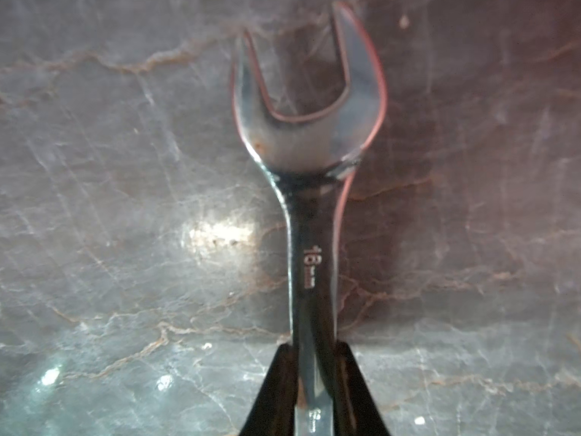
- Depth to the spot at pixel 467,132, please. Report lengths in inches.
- ~2.8 inches
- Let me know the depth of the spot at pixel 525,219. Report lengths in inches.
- ~3.0 inches
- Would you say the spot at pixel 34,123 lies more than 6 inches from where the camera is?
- no
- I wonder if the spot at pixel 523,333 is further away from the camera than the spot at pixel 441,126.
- yes
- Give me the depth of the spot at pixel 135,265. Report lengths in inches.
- ~4.0 inches
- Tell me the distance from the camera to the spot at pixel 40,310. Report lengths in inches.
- ~4.5 inches
